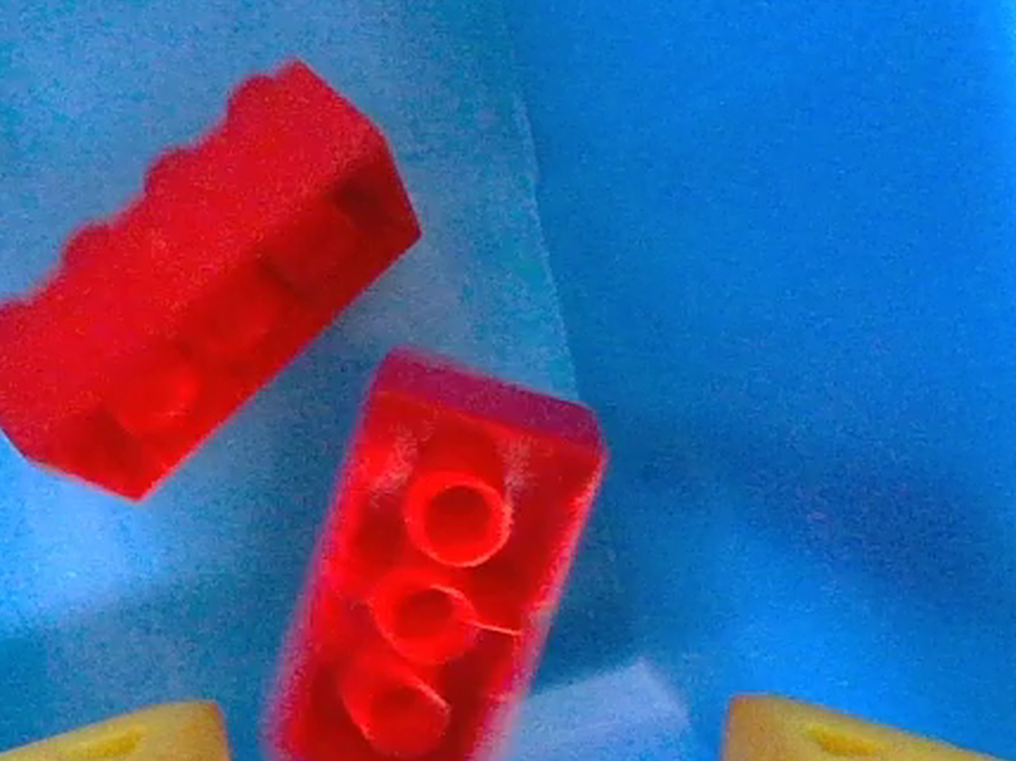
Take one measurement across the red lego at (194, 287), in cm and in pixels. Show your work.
Real span: about 5.9 cm
Edges: (20, 446), (372, 126)
Apparent span = sqrt((372 - 20)^2 + (446 - 126)^2) = 476 px
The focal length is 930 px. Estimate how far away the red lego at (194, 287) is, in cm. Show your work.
Depth = focal length * real span / apparent span = 930 * 5.9 / 476 = 11.5 cm
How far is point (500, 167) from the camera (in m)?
0.160
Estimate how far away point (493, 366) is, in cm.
16.3
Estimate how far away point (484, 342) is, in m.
0.162
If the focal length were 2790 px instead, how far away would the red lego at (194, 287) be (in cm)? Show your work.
Depth = focal length * real span / apparent span = 2790 * 5.9 / 476 = 34.6 cm
